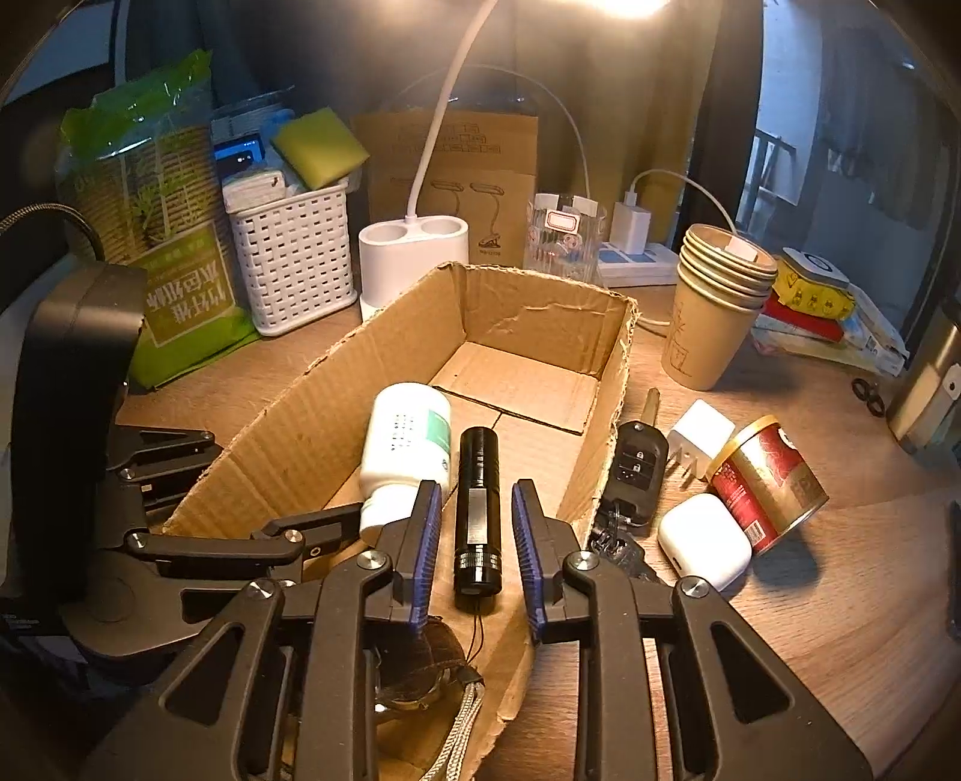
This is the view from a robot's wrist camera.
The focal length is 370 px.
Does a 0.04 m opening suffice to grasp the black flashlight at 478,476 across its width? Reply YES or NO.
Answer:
YES.
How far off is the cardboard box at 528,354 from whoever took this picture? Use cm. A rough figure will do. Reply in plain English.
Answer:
The cardboard box at 528,354 has a depth from the camera of 26 cm.
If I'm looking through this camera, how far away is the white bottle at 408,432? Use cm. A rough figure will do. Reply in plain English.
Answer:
The camera is separated from the white bottle at 408,432 by 16 cm.
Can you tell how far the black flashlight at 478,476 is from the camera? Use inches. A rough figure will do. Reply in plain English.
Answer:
The black flashlight at 478,476 appears at a camera distance of 7 in.
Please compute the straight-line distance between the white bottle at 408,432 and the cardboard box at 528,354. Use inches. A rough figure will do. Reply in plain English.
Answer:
As the crow flies, the white bottle at 408,432 to the cardboard box at 528,354 is 5 in.
